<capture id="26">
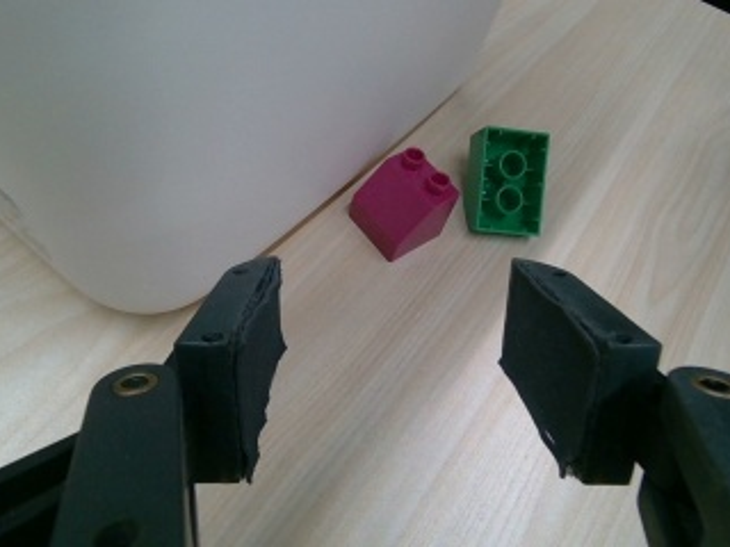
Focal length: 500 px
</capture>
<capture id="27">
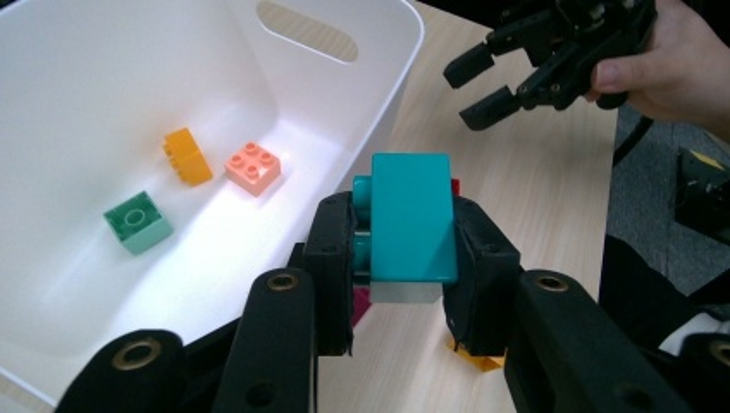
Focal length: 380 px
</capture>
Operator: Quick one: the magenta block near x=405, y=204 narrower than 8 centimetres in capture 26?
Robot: yes
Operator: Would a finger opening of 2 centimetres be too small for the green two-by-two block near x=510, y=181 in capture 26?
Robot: yes
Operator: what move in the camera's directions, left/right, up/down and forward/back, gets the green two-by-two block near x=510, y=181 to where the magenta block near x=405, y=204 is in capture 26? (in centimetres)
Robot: left: 5.2 centimetres / down: 1.4 centimetres / back: 2.4 centimetres
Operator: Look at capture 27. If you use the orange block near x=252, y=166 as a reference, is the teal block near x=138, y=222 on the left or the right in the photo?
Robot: left
